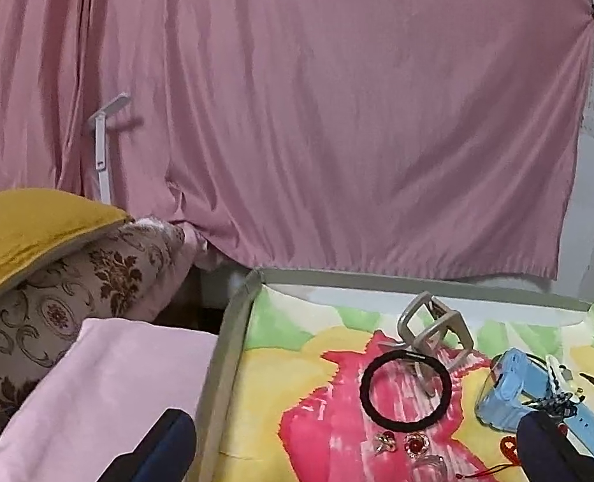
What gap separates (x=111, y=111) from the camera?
112.8cm

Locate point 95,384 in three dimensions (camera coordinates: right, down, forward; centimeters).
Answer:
(-14.1, 8.9, 22.9)

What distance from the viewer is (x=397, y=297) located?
1.089 feet

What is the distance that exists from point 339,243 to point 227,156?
45.0cm

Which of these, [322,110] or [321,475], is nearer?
[321,475]

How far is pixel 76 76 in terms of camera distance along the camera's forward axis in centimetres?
105.5

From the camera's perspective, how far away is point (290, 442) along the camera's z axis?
0.642ft

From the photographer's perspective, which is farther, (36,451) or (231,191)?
(231,191)

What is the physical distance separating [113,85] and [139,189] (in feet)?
1.232

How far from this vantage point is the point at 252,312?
0.301 meters

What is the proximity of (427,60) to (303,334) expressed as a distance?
100.8cm

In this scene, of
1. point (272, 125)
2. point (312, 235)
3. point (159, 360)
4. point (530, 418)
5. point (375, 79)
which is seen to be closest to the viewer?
point (530, 418)

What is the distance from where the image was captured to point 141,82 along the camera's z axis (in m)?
1.133

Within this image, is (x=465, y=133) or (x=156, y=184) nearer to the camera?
(x=465, y=133)

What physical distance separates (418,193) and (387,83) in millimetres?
352

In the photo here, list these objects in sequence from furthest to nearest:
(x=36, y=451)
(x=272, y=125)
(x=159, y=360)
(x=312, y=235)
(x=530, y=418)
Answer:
(x=312, y=235), (x=272, y=125), (x=159, y=360), (x=36, y=451), (x=530, y=418)

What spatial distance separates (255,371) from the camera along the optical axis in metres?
0.249

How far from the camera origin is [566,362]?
0.897ft

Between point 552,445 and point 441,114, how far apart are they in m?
1.140

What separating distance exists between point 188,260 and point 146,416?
0.877 meters

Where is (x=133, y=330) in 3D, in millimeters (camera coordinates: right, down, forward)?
(-132, 66, 289)

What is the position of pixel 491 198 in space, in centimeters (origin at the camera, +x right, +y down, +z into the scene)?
(59.5, -15.0, 111.2)

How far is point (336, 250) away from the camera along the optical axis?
4.126ft
